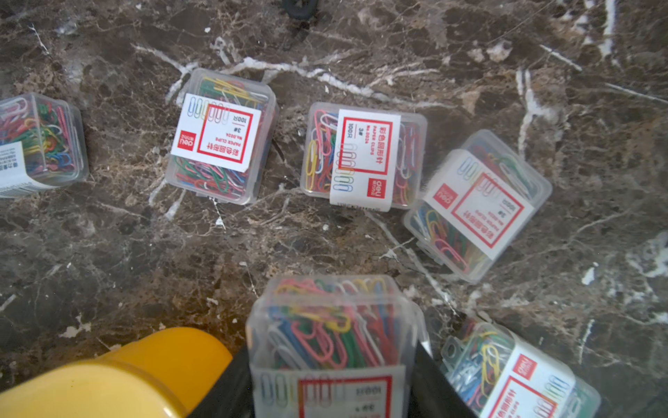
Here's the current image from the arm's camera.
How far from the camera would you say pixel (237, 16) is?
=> About 0.166 meters from the camera.
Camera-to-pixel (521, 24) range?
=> Estimated at 0.156 meters.
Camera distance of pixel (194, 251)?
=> Looks like 0.163 meters.
